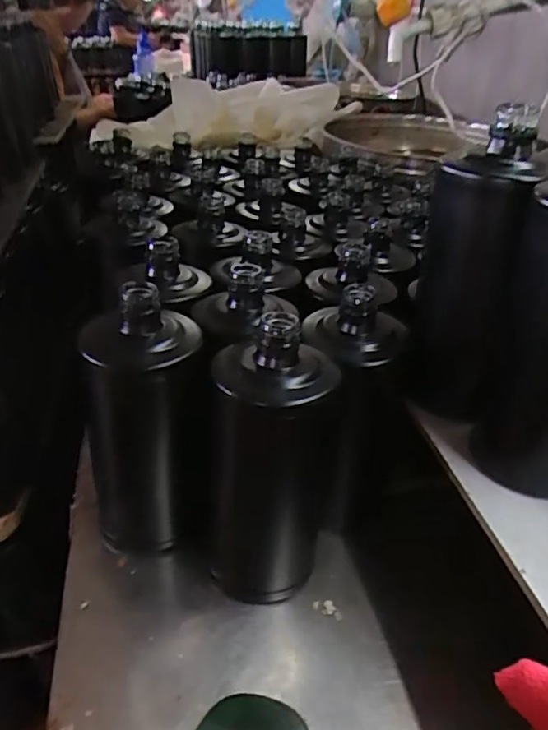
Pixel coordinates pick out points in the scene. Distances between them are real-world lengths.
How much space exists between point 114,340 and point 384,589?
255 mm

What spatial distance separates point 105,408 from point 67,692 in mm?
168

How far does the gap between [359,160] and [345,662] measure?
634 mm

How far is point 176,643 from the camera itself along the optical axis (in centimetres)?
35.9

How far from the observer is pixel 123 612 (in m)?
0.38

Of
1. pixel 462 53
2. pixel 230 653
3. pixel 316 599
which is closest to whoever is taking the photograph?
pixel 230 653

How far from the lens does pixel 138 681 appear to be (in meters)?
0.34

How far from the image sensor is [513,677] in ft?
0.87

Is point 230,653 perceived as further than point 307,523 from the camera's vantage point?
No

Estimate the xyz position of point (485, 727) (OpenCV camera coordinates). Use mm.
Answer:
(124, 214, 331)

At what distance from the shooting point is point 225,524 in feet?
1.41

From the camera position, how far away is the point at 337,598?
0.40m

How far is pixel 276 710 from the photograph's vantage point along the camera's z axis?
1.063 ft

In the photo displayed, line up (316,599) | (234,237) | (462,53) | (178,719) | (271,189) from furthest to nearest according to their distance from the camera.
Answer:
(462,53) > (271,189) > (234,237) > (316,599) > (178,719)

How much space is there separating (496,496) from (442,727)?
144 mm

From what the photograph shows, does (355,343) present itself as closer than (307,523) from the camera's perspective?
Yes

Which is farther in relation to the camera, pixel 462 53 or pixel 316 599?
pixel 462 53

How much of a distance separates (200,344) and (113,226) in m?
0.23

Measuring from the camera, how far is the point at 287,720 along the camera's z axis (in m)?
0.32

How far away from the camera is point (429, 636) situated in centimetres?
37.2

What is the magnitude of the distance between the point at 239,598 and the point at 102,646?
3.66 inches

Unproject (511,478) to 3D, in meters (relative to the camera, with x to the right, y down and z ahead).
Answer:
(0.147, 0.070, 0.347)

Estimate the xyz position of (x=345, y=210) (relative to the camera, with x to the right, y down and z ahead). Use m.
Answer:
(0.076, -0.164, 0.592)
